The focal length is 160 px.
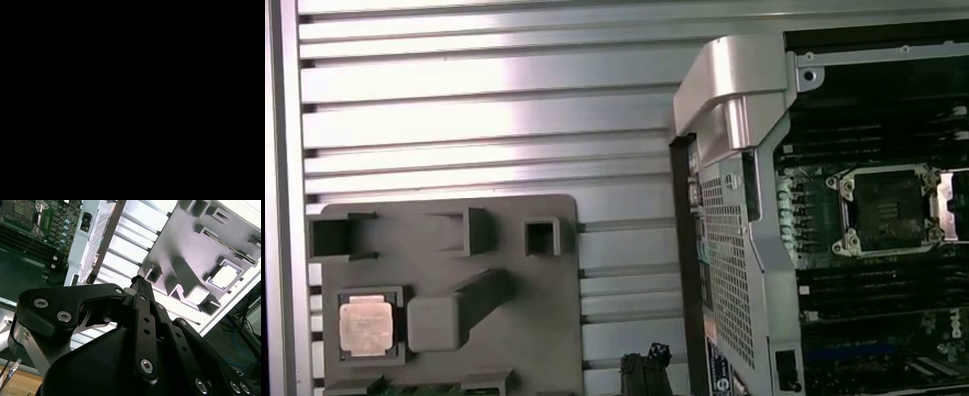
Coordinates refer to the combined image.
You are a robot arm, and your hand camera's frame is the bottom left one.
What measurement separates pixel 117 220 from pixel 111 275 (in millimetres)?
127

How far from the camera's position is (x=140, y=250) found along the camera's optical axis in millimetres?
359

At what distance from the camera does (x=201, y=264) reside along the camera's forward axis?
1.189ft

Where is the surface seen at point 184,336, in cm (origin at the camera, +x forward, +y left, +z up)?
(9.8, -3.3, -2.4)

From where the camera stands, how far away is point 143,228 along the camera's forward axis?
335mm

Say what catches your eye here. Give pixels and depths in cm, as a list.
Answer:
- tray (191, 236): 33.4 cm
- cpu (225, 277): 36.1 cm

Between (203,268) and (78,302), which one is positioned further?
(203,268)

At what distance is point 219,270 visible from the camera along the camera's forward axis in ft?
1.161

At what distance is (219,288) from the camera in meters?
0.378

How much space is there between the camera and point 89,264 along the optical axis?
0.930 ft

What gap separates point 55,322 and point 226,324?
4.330ft

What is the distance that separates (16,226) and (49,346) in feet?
1.160

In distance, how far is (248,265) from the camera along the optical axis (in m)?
0.359

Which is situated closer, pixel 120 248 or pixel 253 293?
pixel 120 248

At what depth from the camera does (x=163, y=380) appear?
0.071 metres

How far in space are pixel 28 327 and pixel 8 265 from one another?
0.317 metres

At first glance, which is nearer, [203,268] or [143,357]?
[143,357]

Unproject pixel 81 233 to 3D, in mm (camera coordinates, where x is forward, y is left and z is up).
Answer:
(181, 55, 72)
